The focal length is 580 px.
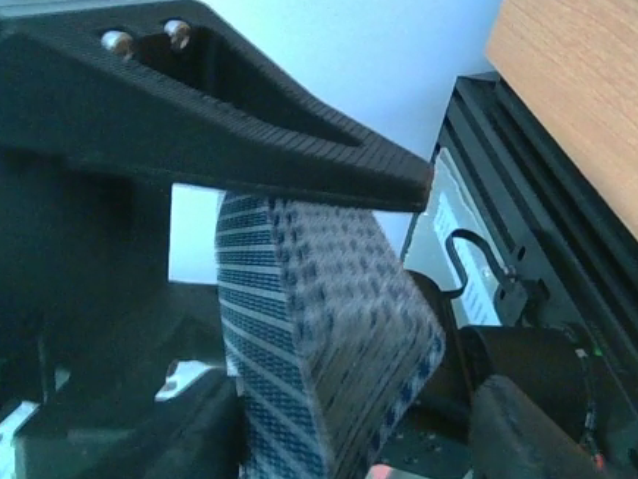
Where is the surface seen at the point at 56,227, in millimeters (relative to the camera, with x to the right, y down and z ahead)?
(-55, -3, 125)

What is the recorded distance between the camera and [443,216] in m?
0.516

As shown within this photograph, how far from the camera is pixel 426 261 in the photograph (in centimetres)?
55.1

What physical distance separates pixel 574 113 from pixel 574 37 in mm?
47

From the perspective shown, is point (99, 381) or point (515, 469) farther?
point (99, 381)

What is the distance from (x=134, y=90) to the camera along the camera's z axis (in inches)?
3.71

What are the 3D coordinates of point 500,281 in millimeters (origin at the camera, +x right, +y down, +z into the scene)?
(124, 29, 388)

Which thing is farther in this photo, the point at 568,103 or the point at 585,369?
the point at 568,103

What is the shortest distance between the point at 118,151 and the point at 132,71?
1.4 centimetres

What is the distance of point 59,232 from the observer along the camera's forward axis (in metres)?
0.126

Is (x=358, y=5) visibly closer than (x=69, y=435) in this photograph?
No

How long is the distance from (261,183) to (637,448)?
235mm

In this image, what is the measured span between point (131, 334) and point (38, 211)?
0.052 metres

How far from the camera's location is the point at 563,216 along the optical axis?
344 millimetres

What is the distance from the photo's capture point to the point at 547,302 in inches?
12.99

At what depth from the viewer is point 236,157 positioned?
0.327 ft

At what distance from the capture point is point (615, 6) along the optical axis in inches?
11.21

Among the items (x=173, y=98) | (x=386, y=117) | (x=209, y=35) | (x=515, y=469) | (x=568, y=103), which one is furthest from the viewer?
(x=386, y=117)

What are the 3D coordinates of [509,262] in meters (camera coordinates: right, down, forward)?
(0.130, 0.016, 0.385)

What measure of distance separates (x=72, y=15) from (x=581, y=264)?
29.9cm

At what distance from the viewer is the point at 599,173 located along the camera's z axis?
0.959 feet

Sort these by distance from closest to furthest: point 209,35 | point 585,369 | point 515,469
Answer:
point 515,469 → point 209,35 → point 585,369

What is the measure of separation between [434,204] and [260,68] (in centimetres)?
43.1
